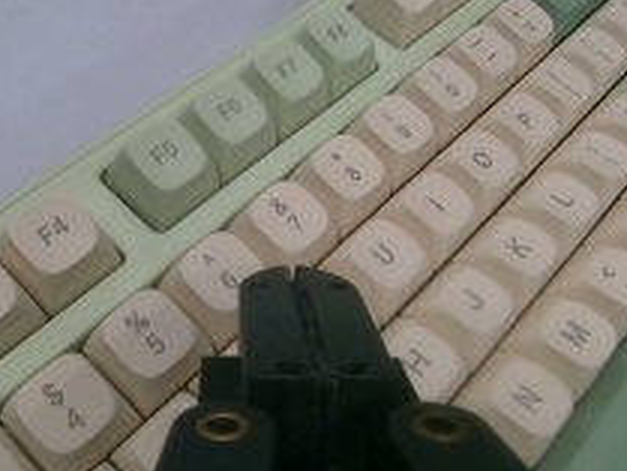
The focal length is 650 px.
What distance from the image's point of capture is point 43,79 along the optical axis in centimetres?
19.2

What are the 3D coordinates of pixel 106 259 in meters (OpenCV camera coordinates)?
(-0.041, 0.005, 0.123)

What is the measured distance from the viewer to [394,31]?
0.18 metres

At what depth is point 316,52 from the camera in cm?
16.1

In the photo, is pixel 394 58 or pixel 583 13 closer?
pixel 394 58

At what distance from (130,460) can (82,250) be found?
1.57 inches

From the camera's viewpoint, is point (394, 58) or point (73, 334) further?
point (394, 58)

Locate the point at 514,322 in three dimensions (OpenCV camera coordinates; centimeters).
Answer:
(4.1, 1.9, 14.2)

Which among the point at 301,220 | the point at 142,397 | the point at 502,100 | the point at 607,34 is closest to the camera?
the point at 142,397

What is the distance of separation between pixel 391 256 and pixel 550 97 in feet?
0.23

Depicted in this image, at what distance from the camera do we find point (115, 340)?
0.362 feet

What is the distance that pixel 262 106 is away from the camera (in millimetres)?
146

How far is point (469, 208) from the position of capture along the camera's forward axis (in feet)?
0.49

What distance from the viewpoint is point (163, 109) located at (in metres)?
0.15

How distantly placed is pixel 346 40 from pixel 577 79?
0.203 ft

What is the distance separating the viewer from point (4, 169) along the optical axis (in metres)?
0.17

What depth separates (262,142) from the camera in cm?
14.7

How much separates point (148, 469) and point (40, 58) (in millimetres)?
144

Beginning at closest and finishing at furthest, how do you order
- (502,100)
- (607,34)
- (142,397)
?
(142,397)
(502,100)
(607,34)

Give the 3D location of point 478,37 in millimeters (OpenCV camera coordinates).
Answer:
(41, -50, 176)

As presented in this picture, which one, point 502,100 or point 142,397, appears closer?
point 142,397

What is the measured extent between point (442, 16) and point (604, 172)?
0.06 metres

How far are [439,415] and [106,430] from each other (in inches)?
2.33
